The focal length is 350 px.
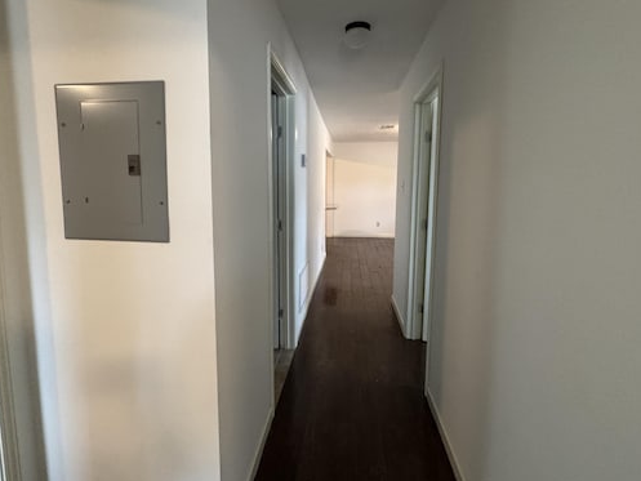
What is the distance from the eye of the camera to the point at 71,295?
4.09 feet

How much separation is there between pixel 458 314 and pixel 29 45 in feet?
6.72

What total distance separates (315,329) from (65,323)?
2391 mm

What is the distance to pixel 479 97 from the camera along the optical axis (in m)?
1.47

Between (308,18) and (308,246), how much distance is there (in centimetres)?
238

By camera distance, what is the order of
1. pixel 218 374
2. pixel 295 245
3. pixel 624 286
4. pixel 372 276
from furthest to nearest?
pixel 372 276, pixel 295 245, pixel 218 374, pixel 624 286

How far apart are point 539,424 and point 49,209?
5.62ft

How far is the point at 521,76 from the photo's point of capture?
1.13 meters

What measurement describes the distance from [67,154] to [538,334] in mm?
1610

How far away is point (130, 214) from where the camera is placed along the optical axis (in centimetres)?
116

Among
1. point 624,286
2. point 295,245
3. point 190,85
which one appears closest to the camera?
point 624,286

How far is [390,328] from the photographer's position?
348 cm

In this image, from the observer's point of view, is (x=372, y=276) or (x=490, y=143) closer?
(x=490, y=143)

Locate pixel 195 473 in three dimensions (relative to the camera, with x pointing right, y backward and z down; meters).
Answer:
(-0.46, -1.31, 0.84)

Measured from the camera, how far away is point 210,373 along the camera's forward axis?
1.24 metres

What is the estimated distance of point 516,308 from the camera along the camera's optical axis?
3.94ft

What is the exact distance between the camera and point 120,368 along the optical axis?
128cm

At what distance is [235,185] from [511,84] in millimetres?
1058

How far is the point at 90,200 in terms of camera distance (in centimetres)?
117

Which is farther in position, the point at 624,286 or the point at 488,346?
the point at 488,346

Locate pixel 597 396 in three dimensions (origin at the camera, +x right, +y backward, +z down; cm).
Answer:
(61, -83, 34)

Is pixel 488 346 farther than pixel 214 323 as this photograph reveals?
Yes

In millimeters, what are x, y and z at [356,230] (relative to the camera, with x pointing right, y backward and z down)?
(868, -8667, -283)
